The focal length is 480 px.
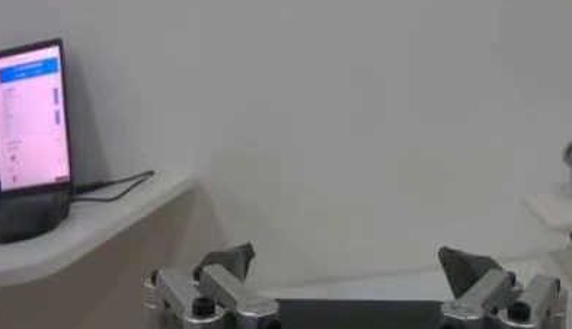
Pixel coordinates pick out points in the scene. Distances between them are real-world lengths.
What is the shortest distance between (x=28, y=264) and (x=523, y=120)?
0.62 meters

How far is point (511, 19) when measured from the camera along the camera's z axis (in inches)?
24.38

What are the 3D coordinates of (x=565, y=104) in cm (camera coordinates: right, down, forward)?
(38.6, -8.3, 62.3)

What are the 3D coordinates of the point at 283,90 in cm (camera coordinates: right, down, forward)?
(-0.3, -11.2, 72.9)

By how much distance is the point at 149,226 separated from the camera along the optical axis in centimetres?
83.8

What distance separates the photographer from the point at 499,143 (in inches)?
25.93

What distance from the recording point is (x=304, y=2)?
691 mm

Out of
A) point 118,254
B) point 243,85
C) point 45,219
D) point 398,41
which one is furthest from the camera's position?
point 118,254

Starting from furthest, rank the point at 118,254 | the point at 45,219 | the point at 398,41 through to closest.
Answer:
the point at 118,254, the point at 398,41, the point at 45,219

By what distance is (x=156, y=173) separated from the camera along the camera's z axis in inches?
31.96

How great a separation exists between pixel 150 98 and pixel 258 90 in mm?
183

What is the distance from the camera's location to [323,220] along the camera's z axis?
755 mm

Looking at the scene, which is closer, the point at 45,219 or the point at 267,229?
the point at 45,219

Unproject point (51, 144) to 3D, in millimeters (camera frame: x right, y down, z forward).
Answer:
(-368, -32, 788)

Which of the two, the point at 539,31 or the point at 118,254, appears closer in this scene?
the point at 539,31

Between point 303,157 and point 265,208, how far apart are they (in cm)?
10.6

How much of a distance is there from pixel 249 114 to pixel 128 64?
0.22m

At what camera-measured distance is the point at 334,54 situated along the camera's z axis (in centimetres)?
69.6

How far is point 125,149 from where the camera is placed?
823mm

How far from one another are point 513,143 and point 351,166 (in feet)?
0.78

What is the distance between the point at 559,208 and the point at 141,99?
64.1 cm

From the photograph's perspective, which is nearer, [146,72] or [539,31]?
[539,31]

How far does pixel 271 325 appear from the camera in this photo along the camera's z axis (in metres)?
0.15
